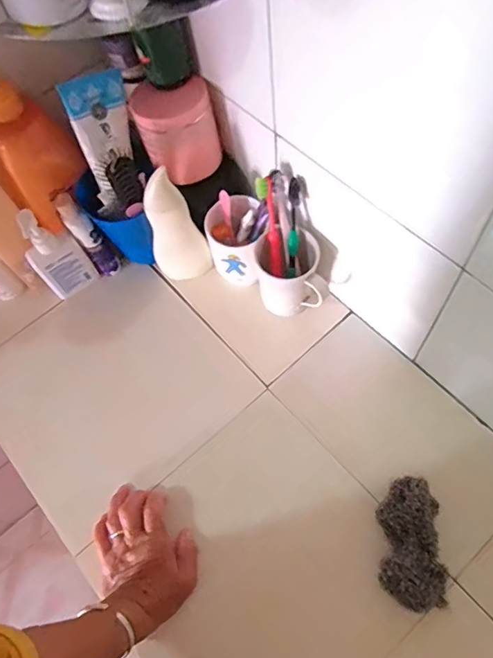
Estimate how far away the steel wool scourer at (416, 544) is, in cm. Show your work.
Edges: (411, 475), (416, 613)
True size ≈ 15.1 cm
Apparent size = sqrt((416 - 411)^2 + (613 - 475)^2) = 138 px
Focal length ≈ 490 px
Distance = focal length * true size / apparent size = 490 * 15.1 / 138 = 53.6 cm
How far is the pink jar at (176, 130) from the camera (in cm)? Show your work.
Edges: (153, 85), (178, 186)
True size ≈ 12.7 cm
Apparent size = sqrt((178 - 153)^2 + (186 - 85)^2) = 104 px
Distance = focal length * true size / apparent size = 490 * 12.7 / 104 = 59.8 cm
